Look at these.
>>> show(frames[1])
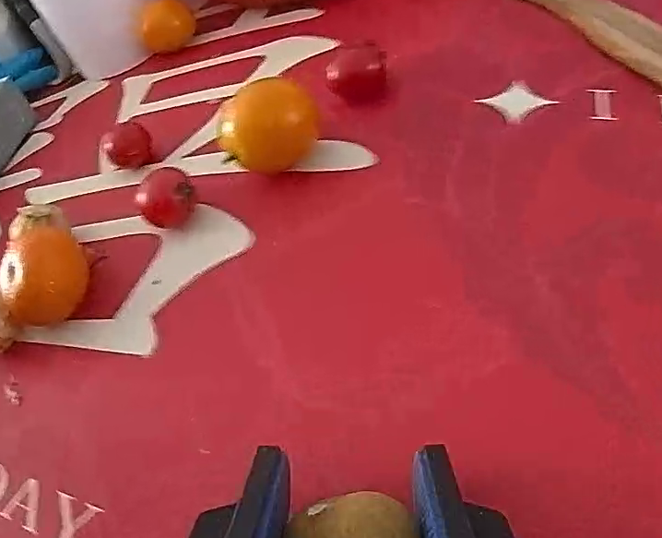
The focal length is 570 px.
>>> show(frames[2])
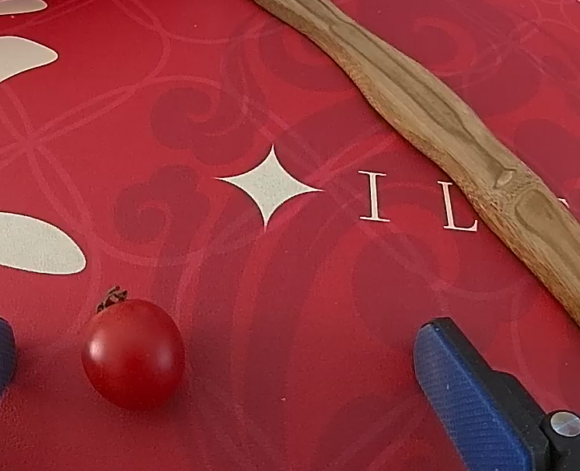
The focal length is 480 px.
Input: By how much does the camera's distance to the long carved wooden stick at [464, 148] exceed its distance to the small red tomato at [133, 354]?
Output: approx. 5.5 cm
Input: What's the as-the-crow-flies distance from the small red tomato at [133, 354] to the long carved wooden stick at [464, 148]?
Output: approx. 11.6 cm
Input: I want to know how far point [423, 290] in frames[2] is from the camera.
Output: approx. 12.9 cm
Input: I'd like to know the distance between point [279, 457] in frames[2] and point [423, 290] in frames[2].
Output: approx. 5.8 cm
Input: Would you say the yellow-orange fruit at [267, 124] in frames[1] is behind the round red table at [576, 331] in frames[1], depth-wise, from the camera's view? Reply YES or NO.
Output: YES
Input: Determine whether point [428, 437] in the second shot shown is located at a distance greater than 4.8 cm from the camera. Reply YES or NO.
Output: YES
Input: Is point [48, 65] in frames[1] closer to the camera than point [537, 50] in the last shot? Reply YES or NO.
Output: NO
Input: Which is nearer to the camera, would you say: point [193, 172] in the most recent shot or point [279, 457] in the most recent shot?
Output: point [279, 457] in the most recent shot
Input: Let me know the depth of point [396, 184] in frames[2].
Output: approx. 14.6 cm
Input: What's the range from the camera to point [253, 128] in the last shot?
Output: approx. 15.0 cm
